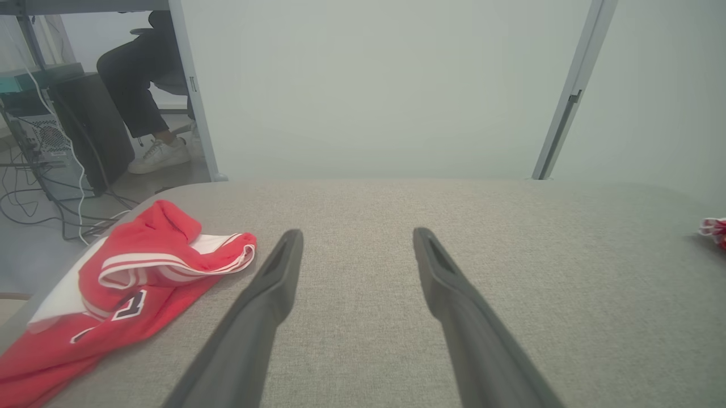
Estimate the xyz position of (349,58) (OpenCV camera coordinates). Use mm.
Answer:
(-30, -389, 674)

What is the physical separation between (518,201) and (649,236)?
17.2cm

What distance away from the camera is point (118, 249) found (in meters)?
0.22

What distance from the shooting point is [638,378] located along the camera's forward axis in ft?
0.69

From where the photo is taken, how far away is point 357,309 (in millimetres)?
254

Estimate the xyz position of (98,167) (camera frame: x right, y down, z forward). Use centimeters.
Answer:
(-114.6, -21.8, 117.0)

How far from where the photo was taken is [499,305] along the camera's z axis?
0.856 ft

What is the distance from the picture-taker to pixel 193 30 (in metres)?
0.63

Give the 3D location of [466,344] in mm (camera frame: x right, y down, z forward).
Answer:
(24, 29, 63)

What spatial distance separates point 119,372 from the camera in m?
0.20

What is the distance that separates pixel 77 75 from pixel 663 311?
1.83m

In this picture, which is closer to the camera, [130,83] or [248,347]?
[248,347]

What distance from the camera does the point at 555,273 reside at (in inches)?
11.67

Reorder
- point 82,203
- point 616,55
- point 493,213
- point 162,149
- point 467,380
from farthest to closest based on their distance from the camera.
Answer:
point 162,149, point 82,203, point 616,55, point 493,213, point 467,380

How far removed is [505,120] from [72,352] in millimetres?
919

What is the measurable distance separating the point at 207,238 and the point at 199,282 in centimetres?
8.4

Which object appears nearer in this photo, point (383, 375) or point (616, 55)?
point (383, 375)

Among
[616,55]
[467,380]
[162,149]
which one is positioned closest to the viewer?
[467,380]

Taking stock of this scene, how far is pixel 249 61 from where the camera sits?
0.67 meters

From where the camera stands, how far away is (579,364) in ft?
0.72

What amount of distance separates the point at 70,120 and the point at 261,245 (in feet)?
4.26

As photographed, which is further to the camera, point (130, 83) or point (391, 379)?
point (130, 83)

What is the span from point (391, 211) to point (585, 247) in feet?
0.81
